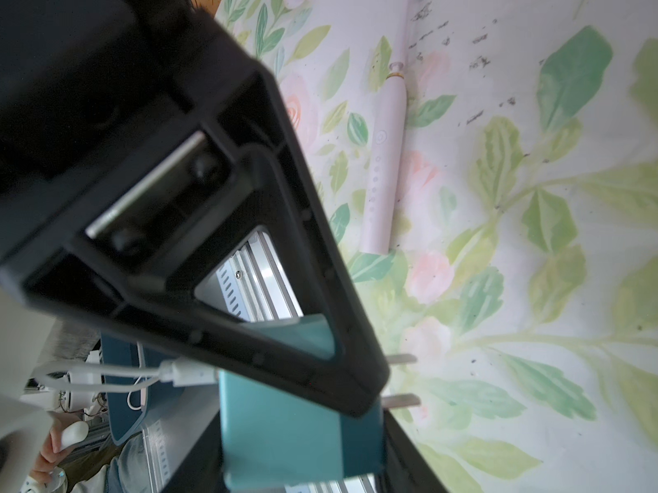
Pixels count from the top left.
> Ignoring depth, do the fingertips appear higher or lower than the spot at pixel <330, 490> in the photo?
higher
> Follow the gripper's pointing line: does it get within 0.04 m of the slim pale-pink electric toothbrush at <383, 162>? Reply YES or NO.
NO
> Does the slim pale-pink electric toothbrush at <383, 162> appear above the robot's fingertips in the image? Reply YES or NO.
YES
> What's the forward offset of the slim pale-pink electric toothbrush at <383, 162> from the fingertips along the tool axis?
17.2 cm
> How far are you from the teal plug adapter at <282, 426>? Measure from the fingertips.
2.4 cm
